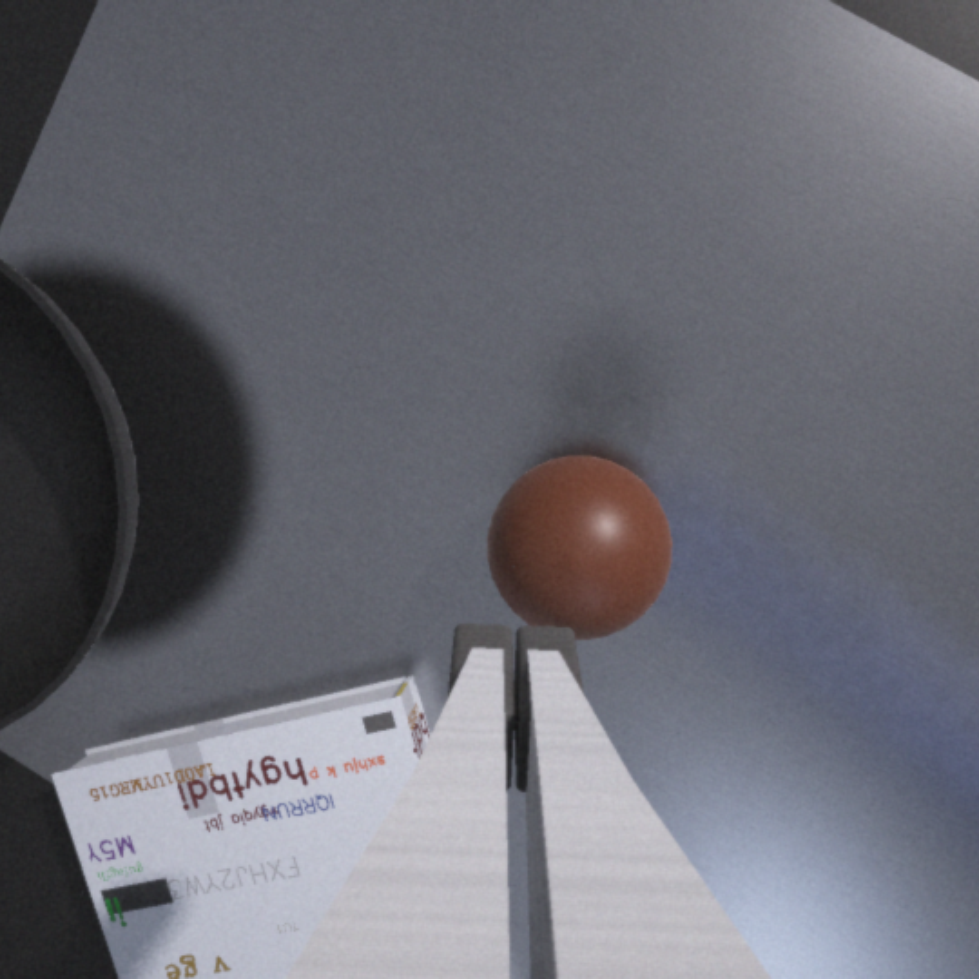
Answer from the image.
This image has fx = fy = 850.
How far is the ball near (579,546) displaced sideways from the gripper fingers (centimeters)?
right 2.2
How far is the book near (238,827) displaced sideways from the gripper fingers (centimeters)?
left 10.1
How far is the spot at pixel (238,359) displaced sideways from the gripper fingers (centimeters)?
left 10.3
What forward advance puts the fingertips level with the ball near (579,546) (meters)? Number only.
0.113
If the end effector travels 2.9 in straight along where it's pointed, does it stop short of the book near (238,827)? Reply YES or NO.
YES.
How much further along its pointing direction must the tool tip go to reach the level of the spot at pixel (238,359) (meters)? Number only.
0.201
